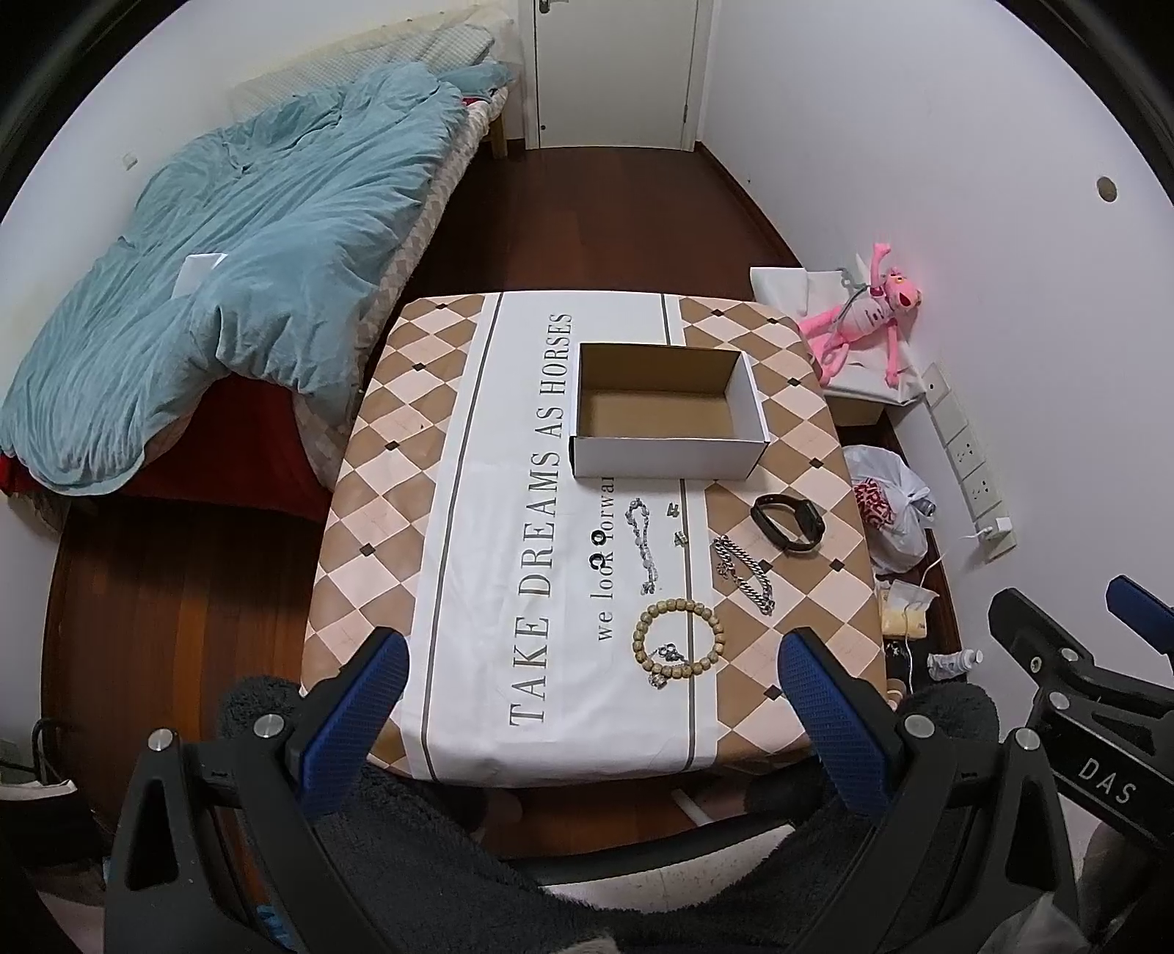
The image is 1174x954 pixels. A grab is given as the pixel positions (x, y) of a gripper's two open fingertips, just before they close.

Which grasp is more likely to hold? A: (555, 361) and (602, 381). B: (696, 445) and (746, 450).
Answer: A

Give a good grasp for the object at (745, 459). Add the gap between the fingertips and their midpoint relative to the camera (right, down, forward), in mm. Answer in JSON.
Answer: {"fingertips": [[722, 409], [767, 407]], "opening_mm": 53, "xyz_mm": [163, -94, 442]}

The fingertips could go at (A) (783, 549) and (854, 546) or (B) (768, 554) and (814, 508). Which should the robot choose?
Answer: B

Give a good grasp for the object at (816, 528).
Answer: [[783, 487], [790, 561]]

